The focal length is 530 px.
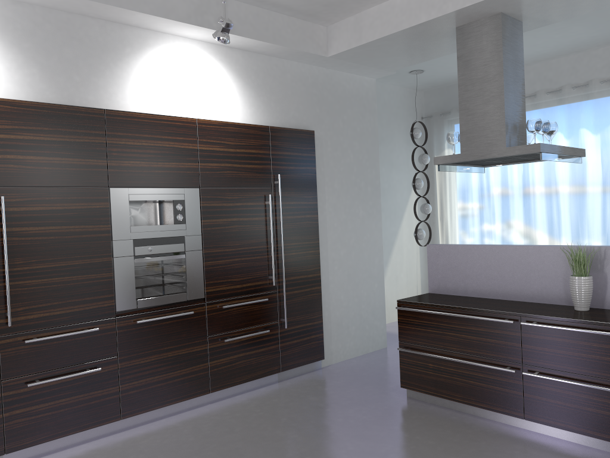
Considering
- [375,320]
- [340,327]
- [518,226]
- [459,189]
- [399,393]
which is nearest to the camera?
[399,393]

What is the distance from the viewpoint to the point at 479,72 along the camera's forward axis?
448 centimetres

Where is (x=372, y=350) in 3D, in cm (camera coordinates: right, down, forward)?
(79, 142, 617)

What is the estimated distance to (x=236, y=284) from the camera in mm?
4828

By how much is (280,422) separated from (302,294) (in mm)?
1486

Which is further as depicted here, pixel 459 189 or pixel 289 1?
pixel 459 189

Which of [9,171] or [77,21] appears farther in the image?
[77,21]

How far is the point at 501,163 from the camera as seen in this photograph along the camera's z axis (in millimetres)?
5156

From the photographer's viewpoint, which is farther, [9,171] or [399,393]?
[399,393]

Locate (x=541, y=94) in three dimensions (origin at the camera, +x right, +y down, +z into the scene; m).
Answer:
(3.09, -1.75, 6.90)

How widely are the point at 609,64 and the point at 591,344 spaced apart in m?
4.45

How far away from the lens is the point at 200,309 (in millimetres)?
4570

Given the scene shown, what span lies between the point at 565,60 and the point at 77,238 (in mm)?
6194

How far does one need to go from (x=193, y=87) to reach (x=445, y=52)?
255cm

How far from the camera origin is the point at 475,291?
4.53m

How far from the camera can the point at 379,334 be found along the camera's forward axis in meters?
6.25

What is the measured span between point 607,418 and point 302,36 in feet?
13.2

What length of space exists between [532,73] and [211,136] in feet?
15.6

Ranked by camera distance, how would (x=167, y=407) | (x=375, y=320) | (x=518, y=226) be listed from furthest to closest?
(x=518, y=226)
(x=375, y=320)
(x=167, y=407)

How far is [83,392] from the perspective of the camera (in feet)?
12.8

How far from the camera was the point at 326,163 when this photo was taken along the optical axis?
18.7 ft

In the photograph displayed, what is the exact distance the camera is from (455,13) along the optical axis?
14.1ft

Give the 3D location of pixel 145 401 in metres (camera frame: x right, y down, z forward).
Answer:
(-1.28, 1.38, 4.22)
